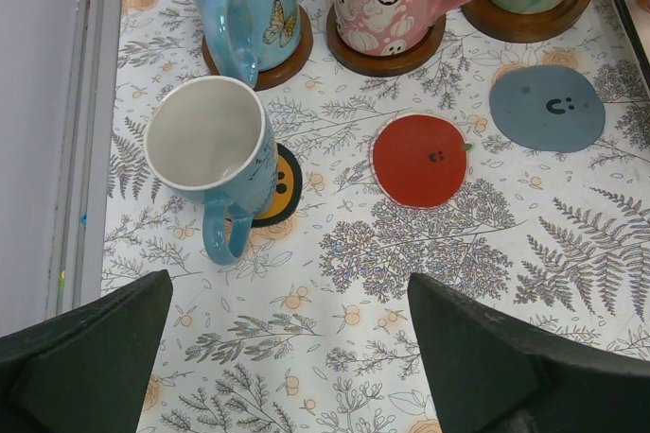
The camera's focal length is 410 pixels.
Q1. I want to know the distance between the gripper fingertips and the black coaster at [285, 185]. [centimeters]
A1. 21.2

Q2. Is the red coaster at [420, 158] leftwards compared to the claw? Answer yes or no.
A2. No

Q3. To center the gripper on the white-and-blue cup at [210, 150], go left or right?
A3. left

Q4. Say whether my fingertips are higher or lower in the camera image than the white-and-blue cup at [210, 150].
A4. Lower

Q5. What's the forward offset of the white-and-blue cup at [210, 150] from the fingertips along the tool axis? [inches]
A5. 6.7

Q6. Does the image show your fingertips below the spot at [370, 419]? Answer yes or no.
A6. No

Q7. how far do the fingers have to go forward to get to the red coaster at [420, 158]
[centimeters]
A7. 18.5

